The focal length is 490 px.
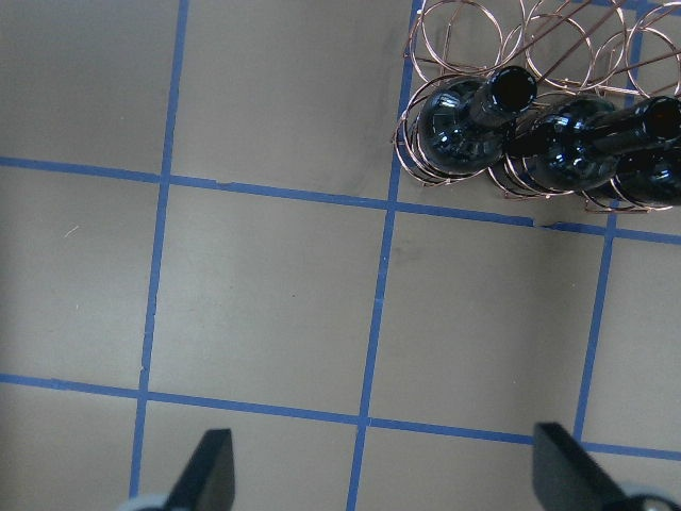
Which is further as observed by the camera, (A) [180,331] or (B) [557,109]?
(A) [180,331]

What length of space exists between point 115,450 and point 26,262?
23.0cm

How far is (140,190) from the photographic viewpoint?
52.7 centimetres

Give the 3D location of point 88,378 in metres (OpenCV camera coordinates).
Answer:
(-0.285, 0.139, 0.541)

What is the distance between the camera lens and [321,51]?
1.694 feet

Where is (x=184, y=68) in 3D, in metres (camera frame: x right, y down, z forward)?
(-0.171, -0.194, 0.518)

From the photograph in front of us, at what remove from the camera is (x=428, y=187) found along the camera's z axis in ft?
1.725

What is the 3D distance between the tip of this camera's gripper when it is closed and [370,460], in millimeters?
423

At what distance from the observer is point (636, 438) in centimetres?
54.3

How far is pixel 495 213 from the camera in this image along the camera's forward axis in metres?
0.527

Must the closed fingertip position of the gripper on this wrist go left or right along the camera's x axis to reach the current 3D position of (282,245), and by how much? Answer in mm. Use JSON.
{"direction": "left", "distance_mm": 80}

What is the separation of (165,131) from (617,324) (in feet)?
1.739

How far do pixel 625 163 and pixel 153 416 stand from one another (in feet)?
1.730

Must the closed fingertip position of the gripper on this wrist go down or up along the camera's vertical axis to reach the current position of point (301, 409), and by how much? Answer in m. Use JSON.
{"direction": "down", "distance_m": 0.113}

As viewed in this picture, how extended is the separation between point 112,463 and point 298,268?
304 mm

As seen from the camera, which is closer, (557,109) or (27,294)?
(557,109)

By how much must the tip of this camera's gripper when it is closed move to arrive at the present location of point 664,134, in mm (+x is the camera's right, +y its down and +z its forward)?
(166, -126, 112)

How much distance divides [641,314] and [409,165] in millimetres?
302

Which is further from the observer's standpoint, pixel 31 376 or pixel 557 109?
pixel 31 376

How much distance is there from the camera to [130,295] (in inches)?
21.05

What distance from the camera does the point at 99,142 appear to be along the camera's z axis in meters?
0.523

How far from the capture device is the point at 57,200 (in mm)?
528

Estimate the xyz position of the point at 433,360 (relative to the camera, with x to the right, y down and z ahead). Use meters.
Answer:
(0.095, 0.118, 0.538)

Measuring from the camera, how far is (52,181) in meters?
0.527

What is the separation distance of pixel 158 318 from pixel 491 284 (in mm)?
364
